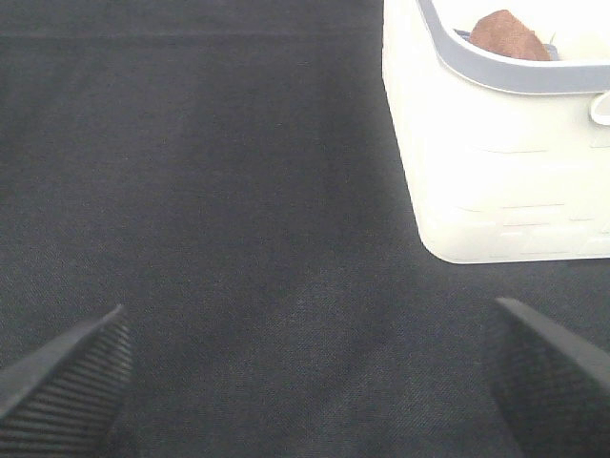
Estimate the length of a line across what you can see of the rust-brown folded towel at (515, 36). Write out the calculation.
True size ~ 6.9 cm
Endpoints: (476, 23), (544, 46)
Size in the image = sqrt((544 - 476)**2 + (46 - 23)**2) = 72 px
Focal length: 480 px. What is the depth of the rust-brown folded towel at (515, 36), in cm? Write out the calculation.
Depth = focal length * true size / size in the image = 480 * 6.9 / 72 = 46.0 cm
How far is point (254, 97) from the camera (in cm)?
58.0
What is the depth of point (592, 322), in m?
0.383
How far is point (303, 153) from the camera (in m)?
0.517
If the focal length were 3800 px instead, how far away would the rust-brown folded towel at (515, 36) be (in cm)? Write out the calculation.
Depth = focal length * true size / size in the image = 3800 * 6.9 / 72 = 364.2 cm
